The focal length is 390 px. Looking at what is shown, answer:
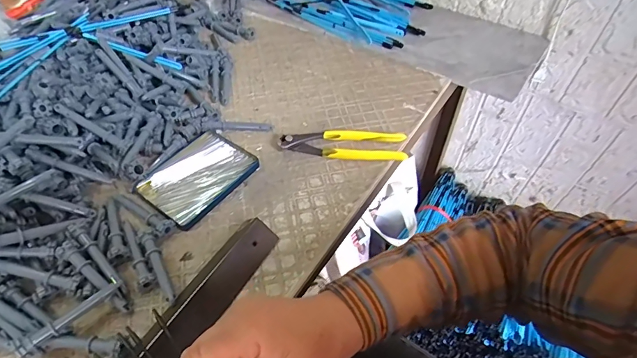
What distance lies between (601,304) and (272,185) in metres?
0.340

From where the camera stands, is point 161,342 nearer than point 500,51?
Yes

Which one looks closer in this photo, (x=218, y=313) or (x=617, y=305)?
(x=617, y=305)

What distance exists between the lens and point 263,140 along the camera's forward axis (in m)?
0.532

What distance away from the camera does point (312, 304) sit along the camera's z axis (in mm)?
275

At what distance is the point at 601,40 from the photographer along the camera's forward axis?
1.980ft

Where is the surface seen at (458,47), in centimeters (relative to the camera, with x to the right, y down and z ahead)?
(22.7, -21.3, 63.2)

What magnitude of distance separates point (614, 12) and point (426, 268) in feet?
1.675

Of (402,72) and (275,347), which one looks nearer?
(275,347)

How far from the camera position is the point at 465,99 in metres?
0.831

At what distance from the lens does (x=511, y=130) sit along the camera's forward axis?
814 mm

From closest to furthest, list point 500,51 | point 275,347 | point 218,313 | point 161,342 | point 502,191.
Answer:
point 275,347 < point 161,342 < point 218,313 < point 500,51 < point 502,191

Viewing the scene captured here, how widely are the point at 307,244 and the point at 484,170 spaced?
63.8 centimetres

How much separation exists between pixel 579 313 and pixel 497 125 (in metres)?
0.637

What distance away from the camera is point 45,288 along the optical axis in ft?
1.252

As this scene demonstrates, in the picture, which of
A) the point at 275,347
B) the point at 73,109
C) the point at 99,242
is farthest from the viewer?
the point at 73,109

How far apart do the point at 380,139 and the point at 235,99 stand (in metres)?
0.230

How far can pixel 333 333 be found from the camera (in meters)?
0.255

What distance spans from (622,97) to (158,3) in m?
0.761

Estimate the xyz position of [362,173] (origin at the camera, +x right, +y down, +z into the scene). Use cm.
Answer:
(5.6, -0.7, 49.4)

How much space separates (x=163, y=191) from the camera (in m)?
0.469

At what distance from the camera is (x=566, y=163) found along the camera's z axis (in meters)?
0.781

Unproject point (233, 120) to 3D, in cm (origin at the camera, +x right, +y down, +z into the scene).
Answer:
(-12.2, -8.3, 56.0)
